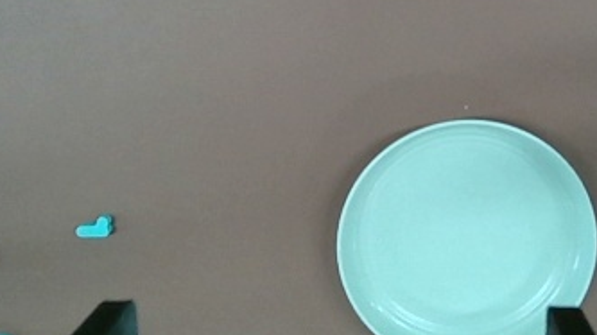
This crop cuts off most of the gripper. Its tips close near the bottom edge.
sideways offset of the blue plate at (x=467, y=231) from fingertips: right 7 cm
the blue plate at (x=467, y=231) forward offset from the gripper tips along the tool axis: 37 cm
